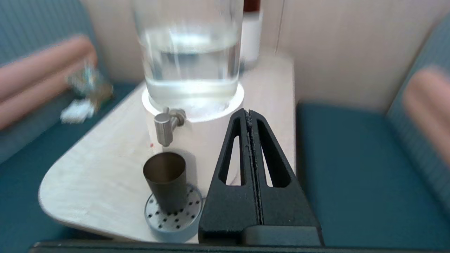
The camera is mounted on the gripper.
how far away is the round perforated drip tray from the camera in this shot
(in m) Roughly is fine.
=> Around 0.44 m.
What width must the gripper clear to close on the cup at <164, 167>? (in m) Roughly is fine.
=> Probably around 0.07 m.
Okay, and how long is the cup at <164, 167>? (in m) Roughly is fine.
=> I'd put the cup at <164, 167> at 0.12 m.
